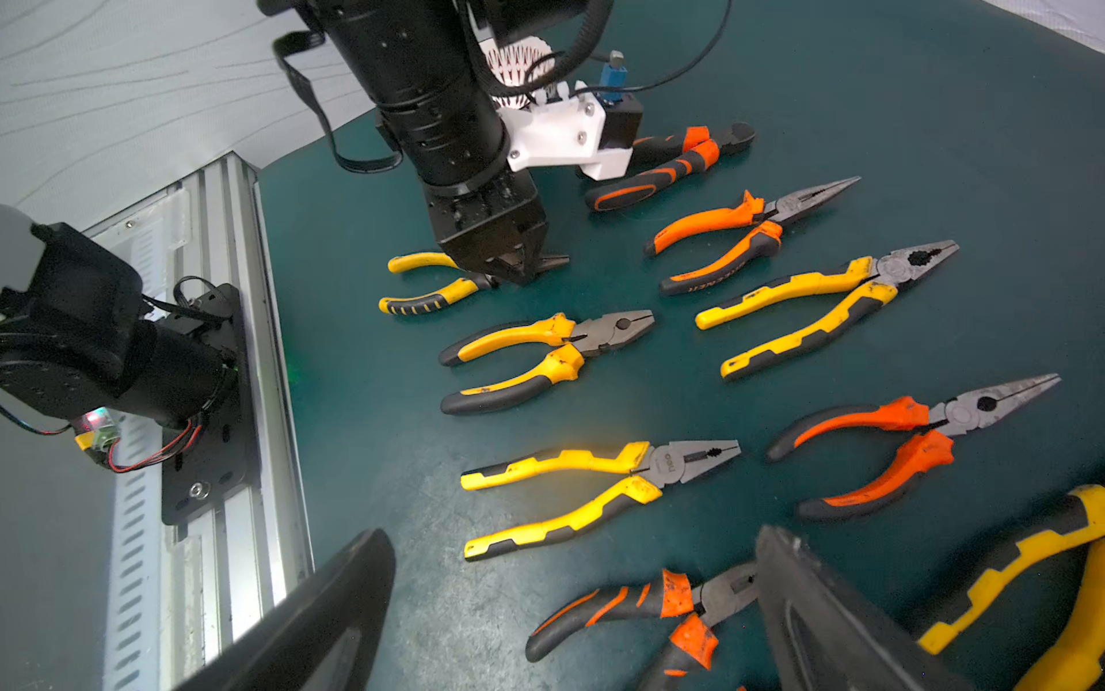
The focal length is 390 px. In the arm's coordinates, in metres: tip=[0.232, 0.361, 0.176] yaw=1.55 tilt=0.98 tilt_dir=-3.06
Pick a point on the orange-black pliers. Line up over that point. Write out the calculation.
Orange-black pliers: pixel (773, 214)
Spot straight below the gripper: (612, 567)
Gap right in the image ≈ 0.137 m
Gap up in the image ≈ 0.225 m
Image right, in the arm's axes = (cos(yaw), sin(yaw)) = (cos(1.55), sin(1.55)) = (0.021, 1.000)
Image up, in the arm's axes = (-sin(yaw), cos(yaw)) = (-1.000, 0.021)
Move = gap right · image right + gap up · image up = 0.137 · (0.021, 1.000) + 0.225 · (-1.000, 0.021) = (-0.222, 0.142) m
Goal = tip + move = (0.232, 0.361) + (-0.222, 0.142) = (0.010, 0.503) m
Length of the move = √((-0.222)² + 0.142²) = 0.264 m
Already lined up (within 0.02 m)? 0.264 ≥ 0.02, so no
